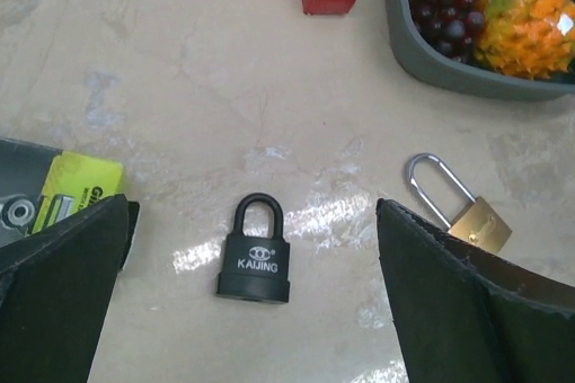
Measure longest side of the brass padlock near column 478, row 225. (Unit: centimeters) 11.5 centimeters
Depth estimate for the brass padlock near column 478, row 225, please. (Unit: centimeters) 41.1 centimeters
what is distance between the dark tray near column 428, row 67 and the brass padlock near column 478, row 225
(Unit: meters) 0.160 meters
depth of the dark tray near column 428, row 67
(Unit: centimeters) 43.7 centimeters
